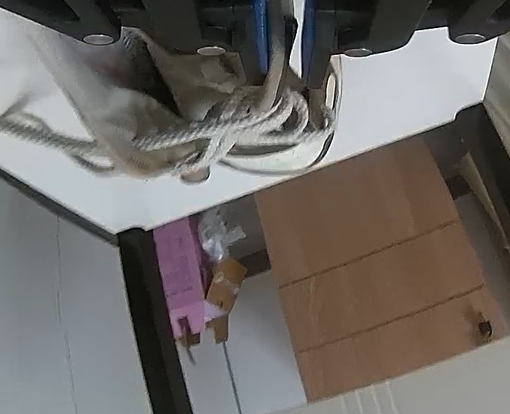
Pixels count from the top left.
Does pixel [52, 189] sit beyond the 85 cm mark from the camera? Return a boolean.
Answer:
false
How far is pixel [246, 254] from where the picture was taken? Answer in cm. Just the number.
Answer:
146.3
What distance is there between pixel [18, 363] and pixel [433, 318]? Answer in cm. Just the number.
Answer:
73.5
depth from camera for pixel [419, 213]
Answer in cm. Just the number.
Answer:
99.8
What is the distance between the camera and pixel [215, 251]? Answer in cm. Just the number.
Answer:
117.2
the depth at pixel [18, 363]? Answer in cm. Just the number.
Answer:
71.8
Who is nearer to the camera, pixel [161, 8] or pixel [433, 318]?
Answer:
pixel [161, 8]
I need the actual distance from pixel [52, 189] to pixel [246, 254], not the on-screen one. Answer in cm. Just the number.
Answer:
111.7
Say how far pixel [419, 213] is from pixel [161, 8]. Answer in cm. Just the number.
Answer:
98.0
